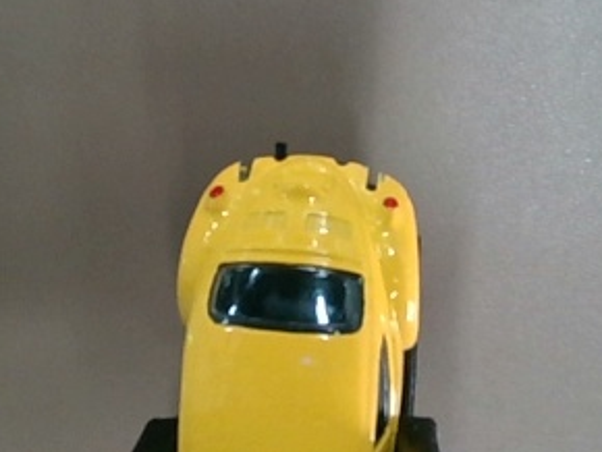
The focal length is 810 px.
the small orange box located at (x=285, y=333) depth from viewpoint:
small orange box not visible
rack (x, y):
no rack in view
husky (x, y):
no husky in this image
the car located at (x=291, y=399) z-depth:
5 inches
